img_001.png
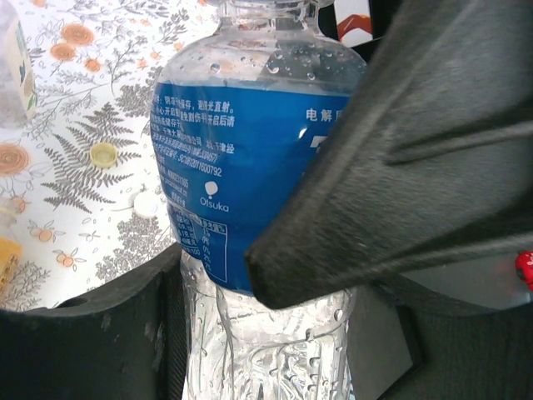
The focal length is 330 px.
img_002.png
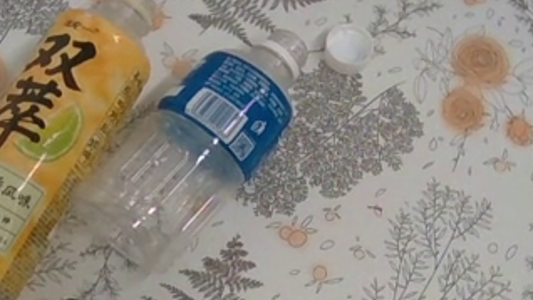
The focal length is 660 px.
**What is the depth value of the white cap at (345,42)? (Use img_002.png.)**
43.1 cm

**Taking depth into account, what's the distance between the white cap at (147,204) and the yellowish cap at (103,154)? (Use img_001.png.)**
8.3 cm

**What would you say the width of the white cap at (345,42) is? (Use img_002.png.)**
3.2 cm

